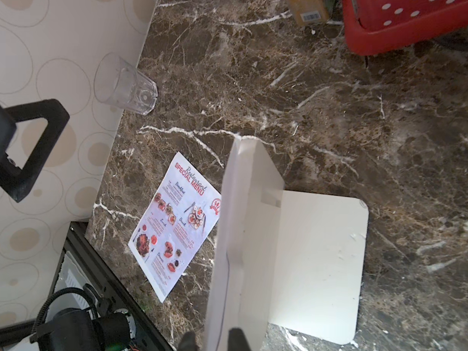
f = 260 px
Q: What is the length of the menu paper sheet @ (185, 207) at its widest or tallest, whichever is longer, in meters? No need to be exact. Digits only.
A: 0.21
